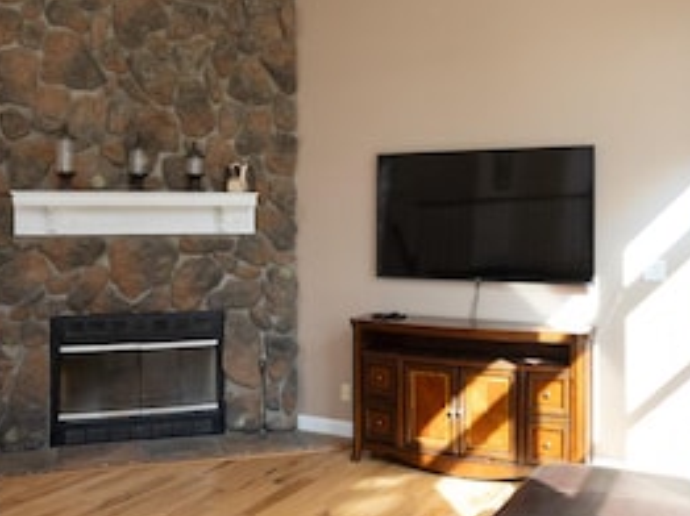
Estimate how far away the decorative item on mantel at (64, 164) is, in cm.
466.0
